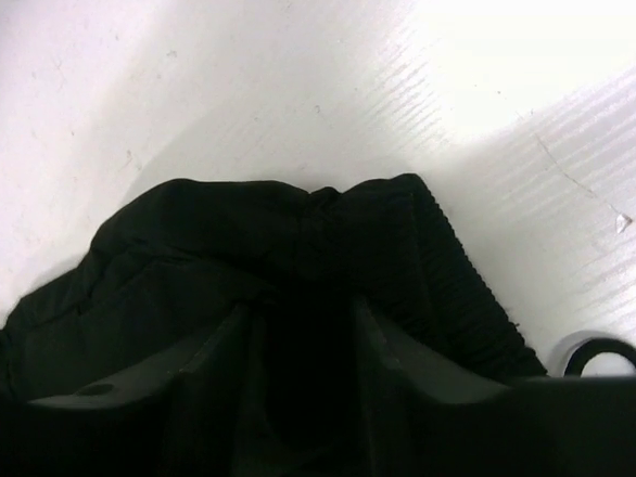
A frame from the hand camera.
Estimate the camera's range to the bunched waistband seen at (457,291). (in cm) Use a full sentence. -> The depth of the bunched waistband seen at (457,291) is 14.9 cm.
8 cm — is the point at (363,110) closer than that to the camera? -> No.
Depth estimate for the point at (602,242), please. (in cm) Use a full sentence. -> The camera is separated from the point at (602,242) by 14.1 cm.
For this image, determine the depth of the point at (141,254). (in cm) Use a full sentence. -> Along the camera's viewing axis, the point at (141,254) is 19.0 cm out.
Give the depth of the point at (68,167) relative to the camera. (in cm) Use a full sentence. -> The distance from the camera to the point at (68,167) is 24.0 cm.
